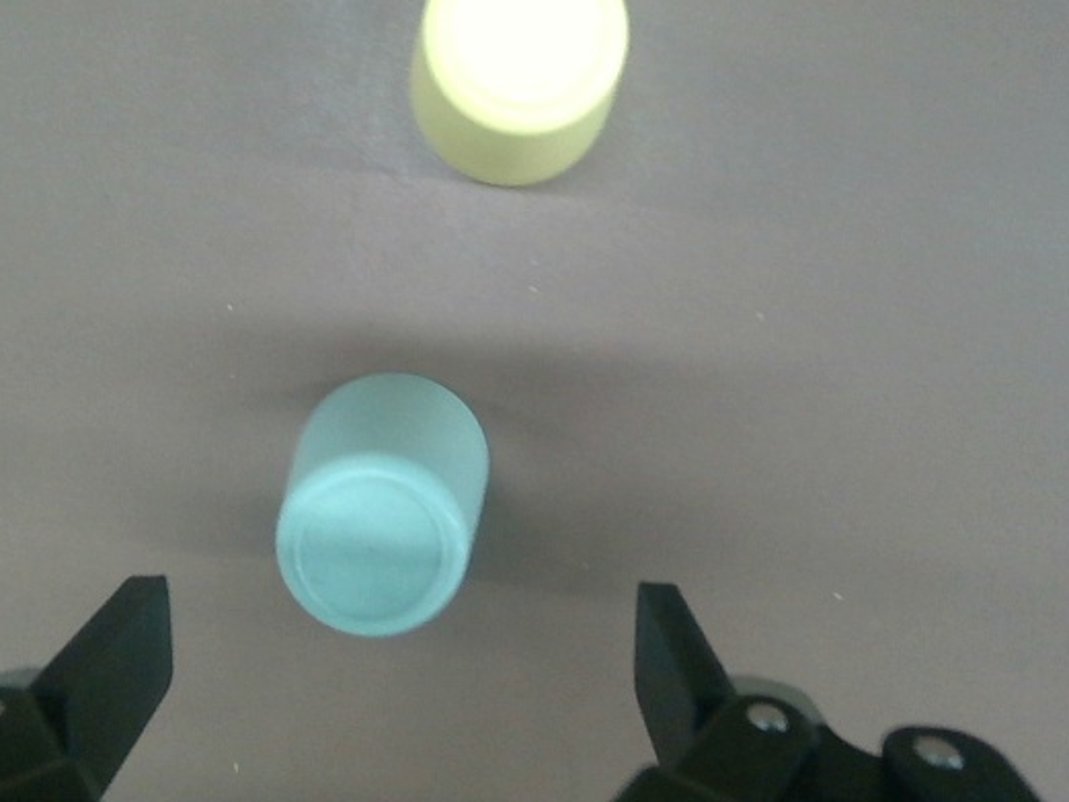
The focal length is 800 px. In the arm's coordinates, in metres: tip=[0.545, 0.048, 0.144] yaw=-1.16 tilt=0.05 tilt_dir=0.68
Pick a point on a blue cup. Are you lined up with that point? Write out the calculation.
Blue cup: at (390, 458)
Spot straight below the gripper: (425, 505)
Error right in the picture ~ -0.010 m
Error up in the picture ~ 0.012 m
Picture right, in the arm's axes = (cos(yaw), sin(yaw)) = (cos(-1.16), sin(-1.16)) = (0.399, -0.917)
Picture up, in the arm's axes = (-sin(yaw), cos(yaw)) = (0.917, 0.399)
Move = error right * picture right + error up * picture up = -0.010 * (0.399, -0.917) + 0.012 * (0.917, 0.399) = (0.007, 0.014) m
Goal = tip + move = (0.545, 0.048) + (0.007, 0.014) = (0.552, 0.062) m
Distance to move = sqrt(0.007**2 + 0.014**2) = 0.016 m
Lined up (within 0.02 m)? 0.016 < 0.02, so yes
